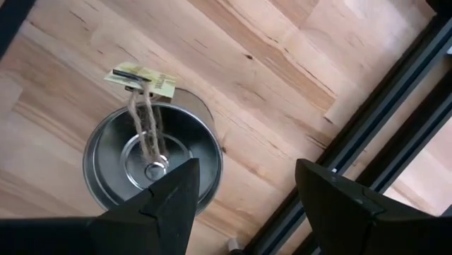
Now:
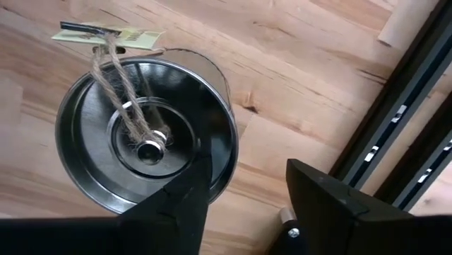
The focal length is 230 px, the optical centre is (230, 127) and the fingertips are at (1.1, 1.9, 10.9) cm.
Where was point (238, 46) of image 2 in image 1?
[221, 98]
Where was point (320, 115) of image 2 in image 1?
[274, 163]
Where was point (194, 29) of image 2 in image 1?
[190, 78]
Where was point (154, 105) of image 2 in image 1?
[162, 135]
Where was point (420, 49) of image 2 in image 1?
[350, 130]
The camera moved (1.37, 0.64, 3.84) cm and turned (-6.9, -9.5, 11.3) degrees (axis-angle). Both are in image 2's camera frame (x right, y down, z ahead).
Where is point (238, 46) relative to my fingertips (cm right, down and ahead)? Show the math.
Same point in image 1: (221, 98)
Lens distortion: small
Without the rotation = (221, 98) rotated by (6.9, 9.5, -11.3) degrees = (251, 68)
Parallax in y = 68 - 46 = 22 px
Pixels from centre = 68 - 127 = -59 px
Depth = (focal length * move down - pixels from centre * move ahead) / parallax = (230 * 0.64 - (-59) * 3.84) / 22 = (147.2 - (-226.56)) / 22 = 373.76 / 22 = 17.0 cm
Right of the camera = (x - centre x) * depth / focal length = (238 - 230) * 17.0 / 230 = 0.6 cm
Down from the camera = (y - centre y) * depth / focal length = (46 - 127) * 17.0 / 230 = -6.0 cm
Offset = (right, down, depth) - fingertips = (0.6, -6.0, 17.0) - (1.1, 1.9, 10.9) = (-0.5, -7.9, 6.1) cm
Between the fingers? no
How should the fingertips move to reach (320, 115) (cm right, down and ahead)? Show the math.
Same point in image 1: (274, 163)
Lens distortion: small
Without the rotation = (274, 163) rotated by (6.9, 9.5, -11.3) degrees = (318, 123)
Parallax in y = 123 - 115 = 8 px, too small to triangulate
Depth ≈ 19.1 cm
Right of the camera = (x - centre x) * depth / focal length = (320 - 230) * 19.1 / 230 = 7.5 cm
Down from the camera = (y - centre y) * depth / focal length = (115 - 127) * 19.1 / 230 = -1.0 cm
Offset = (right, down, depth) - fingertips = (7.5, -1.0, 19.1) - (1.1, 1.9, 10.9) = (6.4, -2.9, 8.2) cm
Between the fingers? no
